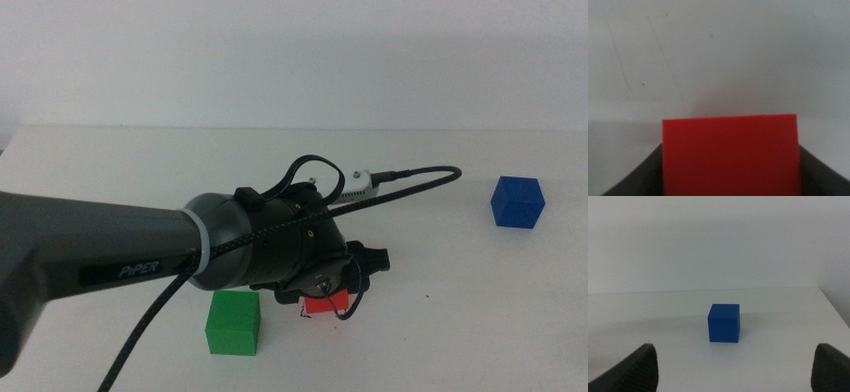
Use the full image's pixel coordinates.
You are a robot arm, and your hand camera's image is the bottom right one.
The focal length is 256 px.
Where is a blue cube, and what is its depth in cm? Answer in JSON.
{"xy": [724, 322], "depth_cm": 42.6}
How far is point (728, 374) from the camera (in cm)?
37.5
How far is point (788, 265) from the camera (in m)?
0.625
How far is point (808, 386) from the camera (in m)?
0.346
